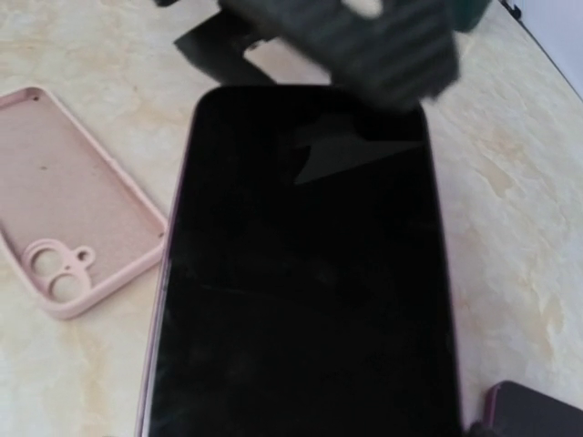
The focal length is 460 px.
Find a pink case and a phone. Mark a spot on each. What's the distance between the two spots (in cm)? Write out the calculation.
Pink case: pixel (69, 204), depth ≈ 23.5 cm
Phone: pixel (302, 323), depth ≈ 10.0 cm
Difference across the image ≈ 12.3 cm
Depth difference = 23.5 - 10.0 = 13.5 cm
Total distance = √(difference across the image² + depth difference²) = √(12.3² + 13.5²) = 18.3 cm
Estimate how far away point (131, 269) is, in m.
0.22
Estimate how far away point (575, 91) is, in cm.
49.6
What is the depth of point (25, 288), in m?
0.20
